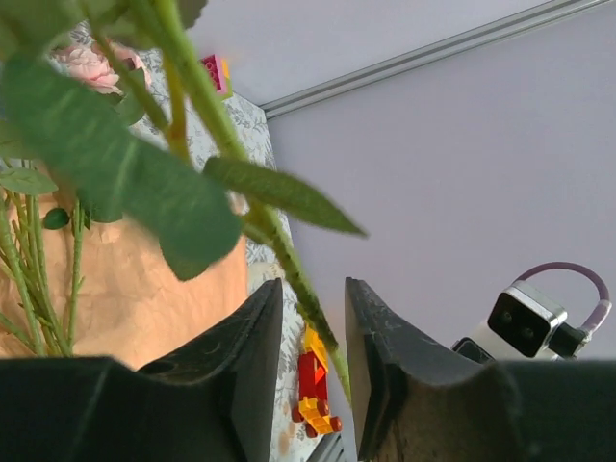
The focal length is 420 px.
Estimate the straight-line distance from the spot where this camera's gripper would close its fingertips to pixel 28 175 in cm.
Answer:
25.5

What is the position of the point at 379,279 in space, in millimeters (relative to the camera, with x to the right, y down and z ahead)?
(154, 104, 881)

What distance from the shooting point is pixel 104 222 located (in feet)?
1.347

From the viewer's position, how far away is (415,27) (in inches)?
29.56

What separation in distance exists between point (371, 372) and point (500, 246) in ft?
2.667

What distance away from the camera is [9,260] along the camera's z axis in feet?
0.994

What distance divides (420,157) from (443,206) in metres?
0.113

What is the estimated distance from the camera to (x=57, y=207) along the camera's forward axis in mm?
380

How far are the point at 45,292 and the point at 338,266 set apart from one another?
64.7 cm

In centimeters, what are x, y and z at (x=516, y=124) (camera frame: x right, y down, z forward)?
(41.0, -20.9, 79.6)

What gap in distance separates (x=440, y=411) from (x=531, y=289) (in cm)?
29.7

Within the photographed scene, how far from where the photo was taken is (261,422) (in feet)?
0.292

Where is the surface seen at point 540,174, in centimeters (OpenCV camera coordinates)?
(44.9, -10.9, 77.9)

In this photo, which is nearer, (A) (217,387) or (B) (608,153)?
(A) (217,387)

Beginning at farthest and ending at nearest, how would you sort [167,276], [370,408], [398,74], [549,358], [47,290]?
[398,74]
[167,276]
[47,290]
[549,358]
[370,408]

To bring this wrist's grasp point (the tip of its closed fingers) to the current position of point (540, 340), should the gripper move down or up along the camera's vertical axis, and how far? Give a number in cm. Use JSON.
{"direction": "down", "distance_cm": 5.6}

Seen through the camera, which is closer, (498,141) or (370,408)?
(370,408)

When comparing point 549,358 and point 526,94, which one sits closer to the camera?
point 549,358

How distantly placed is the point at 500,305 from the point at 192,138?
20.02 inches

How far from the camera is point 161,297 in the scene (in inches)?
17.63

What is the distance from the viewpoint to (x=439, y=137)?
843mm

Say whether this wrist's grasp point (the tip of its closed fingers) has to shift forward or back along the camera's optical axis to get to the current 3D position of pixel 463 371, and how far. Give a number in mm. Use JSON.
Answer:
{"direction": "back", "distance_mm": 83}

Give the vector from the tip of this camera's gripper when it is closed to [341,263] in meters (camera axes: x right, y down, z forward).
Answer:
(0.071, 0.051, 0.761)

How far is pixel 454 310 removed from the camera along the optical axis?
82.8cm

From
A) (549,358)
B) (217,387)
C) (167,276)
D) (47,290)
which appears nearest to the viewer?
(217,387)

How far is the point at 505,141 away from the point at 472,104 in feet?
0.334

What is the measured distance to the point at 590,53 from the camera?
756 millimetres
